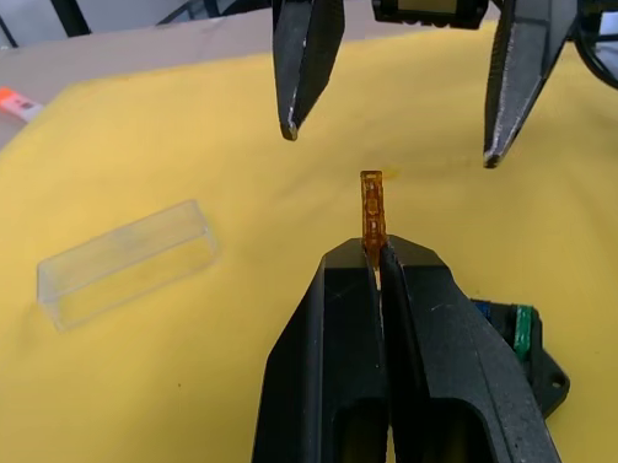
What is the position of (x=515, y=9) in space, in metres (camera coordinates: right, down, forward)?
(0.052, -0.057, 0.118)

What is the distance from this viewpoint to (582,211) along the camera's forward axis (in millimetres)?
233

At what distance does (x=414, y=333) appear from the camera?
0.067 m

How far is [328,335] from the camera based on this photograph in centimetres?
6.7

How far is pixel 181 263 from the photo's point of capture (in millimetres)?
262

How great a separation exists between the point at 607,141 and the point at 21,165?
0.424 metres

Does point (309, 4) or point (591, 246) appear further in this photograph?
point (591, 246)

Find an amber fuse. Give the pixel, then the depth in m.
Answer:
[370,209], 0.103 m

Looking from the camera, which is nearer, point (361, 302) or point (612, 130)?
point (361, 302)

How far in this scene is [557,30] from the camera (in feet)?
0.380

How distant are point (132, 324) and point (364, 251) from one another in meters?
0.183

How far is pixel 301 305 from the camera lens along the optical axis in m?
0.076

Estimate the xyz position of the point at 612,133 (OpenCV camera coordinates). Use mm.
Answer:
(177, -58, 273)

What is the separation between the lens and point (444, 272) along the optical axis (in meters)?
0.077

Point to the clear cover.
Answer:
(130, 260)

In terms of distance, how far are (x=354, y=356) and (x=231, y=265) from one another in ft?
0.643

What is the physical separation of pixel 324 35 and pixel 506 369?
119 millimetres

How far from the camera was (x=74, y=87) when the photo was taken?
0.503 meters
